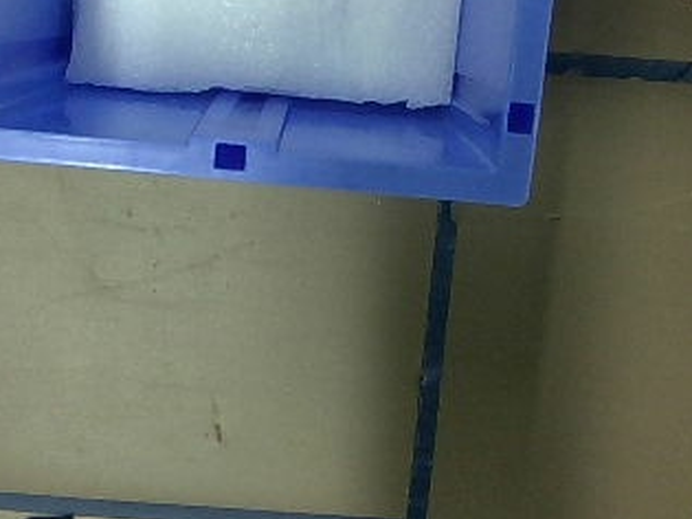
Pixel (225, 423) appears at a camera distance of 50.7 centimeters.
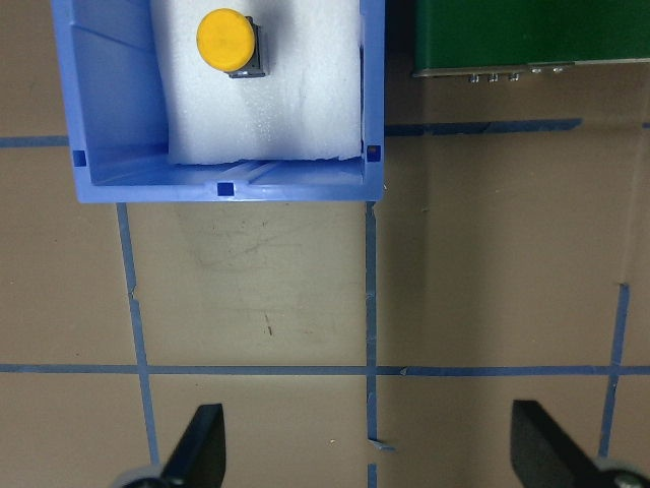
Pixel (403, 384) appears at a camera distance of 48.0 centimeters.
